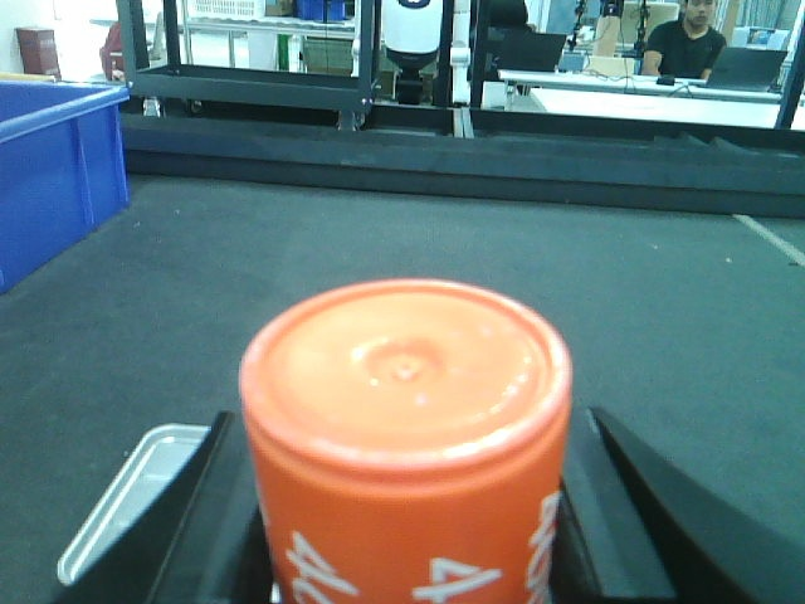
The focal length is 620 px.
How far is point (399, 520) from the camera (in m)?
0.073
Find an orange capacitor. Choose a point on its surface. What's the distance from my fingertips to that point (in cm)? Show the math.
Where the fingertips would meet: at (404, 435), depth ≈ 12.0 cm
Orange capacitor: at (405, 417), depth ≈ 7.3 cm
Ahead = object depth - fingertip depth = 7.3 - 12.0 = -4.7 cm
Right of the fingertips ≈ 0.0 cm
Down from the fingertips ≈ -1.4 cm
Straight-line distance = √(ahead² + right² + down²) = √((-4.7)² + 0.0² + (-1.4)²) = 4.9 cm
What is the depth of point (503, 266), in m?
0.810
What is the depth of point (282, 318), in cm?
9.4
